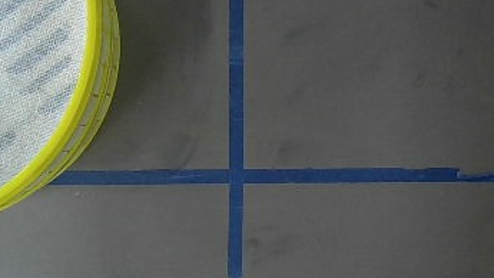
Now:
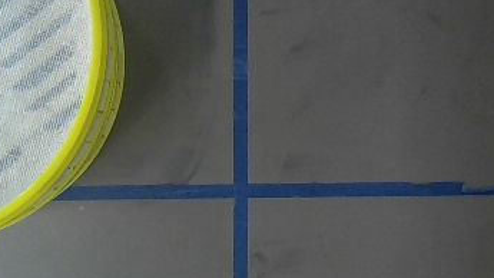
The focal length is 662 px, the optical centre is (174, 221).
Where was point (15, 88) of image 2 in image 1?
[9, 71]
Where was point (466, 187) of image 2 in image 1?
[461, 173]
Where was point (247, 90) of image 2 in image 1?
[242, 76]
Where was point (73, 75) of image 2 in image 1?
[68, 58]
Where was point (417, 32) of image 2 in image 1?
[413, 18]
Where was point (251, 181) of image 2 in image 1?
[246, 166]
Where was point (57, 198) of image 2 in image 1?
[52, 182]
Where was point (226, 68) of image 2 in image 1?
[222, 53]
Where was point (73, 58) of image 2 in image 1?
[68, 41]
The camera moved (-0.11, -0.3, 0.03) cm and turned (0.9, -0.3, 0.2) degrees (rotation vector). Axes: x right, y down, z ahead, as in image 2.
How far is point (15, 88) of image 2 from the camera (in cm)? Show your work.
Same point in image 1: (9, 71)
Lens distortion: small
Corrected for the turn = (9, 71) rotated by (-0.9, 0.3, -0.2) degrees = (13, 83)
Disparity in y = 83 - 88 = -5 px, too small to triangulate
Depth: about 36.6 cm
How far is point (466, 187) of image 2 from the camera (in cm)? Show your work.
Same point in image 1: (461, 173)
Lens distortion: small
Corrected for the turn = (461, 173) rotated by (-0.9, 0.3, -0.2) degrees = (465, 182)
Disparity in y = 182 - 187 = -5 px, too small to triangulate
Depth: about 45.4 cm
